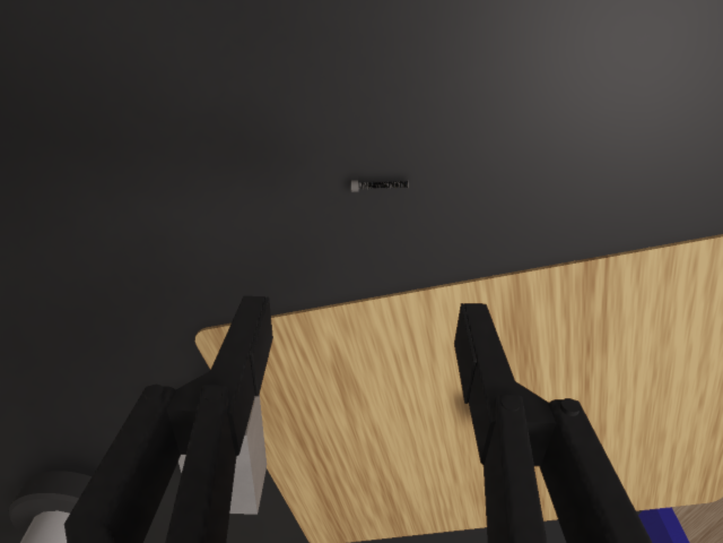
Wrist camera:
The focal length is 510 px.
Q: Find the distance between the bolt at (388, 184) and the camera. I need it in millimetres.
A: ~263 mm
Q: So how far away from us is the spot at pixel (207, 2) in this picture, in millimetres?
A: ~220 mm
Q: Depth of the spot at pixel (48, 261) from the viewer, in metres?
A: ~0.299 m
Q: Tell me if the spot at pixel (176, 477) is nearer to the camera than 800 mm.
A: yes
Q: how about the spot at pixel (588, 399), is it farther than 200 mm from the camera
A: yes
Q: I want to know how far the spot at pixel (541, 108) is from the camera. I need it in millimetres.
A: ~243 mm
